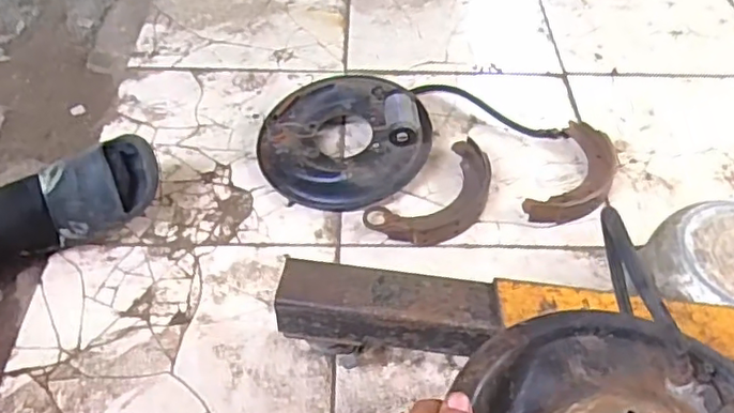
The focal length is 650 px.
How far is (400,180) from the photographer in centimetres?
98.2

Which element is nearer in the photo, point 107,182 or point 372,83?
point 107,182

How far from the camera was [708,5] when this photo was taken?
1.330 metres

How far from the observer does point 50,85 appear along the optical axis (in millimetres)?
1119

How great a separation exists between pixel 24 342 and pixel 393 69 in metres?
0.730

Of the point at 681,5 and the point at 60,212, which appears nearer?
the point at 60,212

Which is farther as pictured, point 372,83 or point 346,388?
point 372,83

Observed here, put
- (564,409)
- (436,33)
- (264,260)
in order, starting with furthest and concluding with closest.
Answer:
(436,33) → (264,260) → (564,409)

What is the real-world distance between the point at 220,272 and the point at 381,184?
26.2 cm

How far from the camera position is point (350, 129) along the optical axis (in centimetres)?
107.5

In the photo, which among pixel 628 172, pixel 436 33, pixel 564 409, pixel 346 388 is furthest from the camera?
pixel 436 33

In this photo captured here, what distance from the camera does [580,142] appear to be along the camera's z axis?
3.403ft

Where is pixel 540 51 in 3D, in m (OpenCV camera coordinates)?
(0.328, -0.292, 1.232)

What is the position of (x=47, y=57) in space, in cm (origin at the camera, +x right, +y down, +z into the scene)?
(-57.8, -27.0, 118.0)

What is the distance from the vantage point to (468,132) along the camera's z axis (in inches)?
42.04

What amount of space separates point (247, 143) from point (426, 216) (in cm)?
32.1

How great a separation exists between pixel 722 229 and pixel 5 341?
2.936 ft

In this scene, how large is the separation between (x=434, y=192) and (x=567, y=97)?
339 millimetres

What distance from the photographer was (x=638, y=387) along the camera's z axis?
46.7 cm

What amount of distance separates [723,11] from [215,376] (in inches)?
47.61

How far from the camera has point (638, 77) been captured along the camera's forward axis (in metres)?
1.186

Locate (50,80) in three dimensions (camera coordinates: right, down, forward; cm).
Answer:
(-54.5, -21.7, 112.6)

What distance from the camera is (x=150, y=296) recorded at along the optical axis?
867 millimetres
